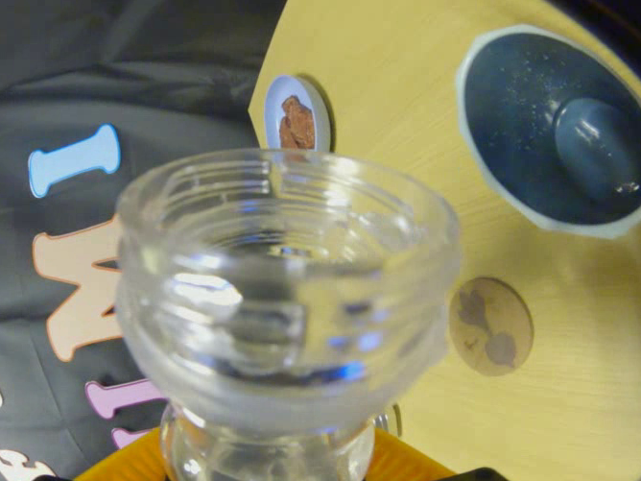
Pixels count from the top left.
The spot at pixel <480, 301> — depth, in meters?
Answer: about 0.213 m
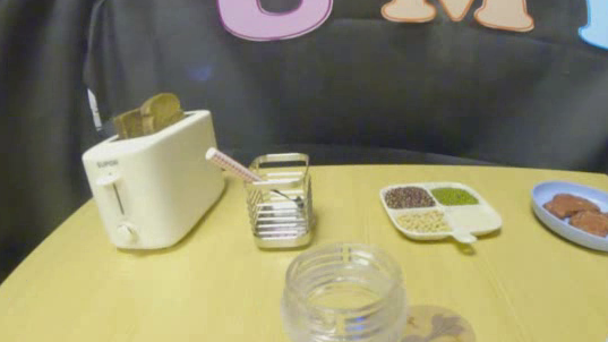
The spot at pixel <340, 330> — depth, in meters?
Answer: about 0.103 m
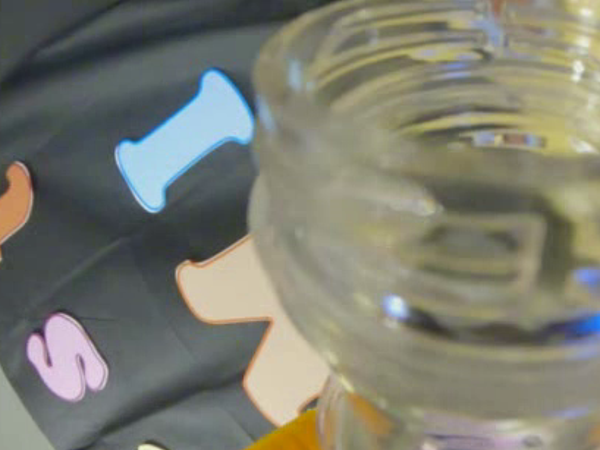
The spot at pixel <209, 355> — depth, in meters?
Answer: about 0.807 m
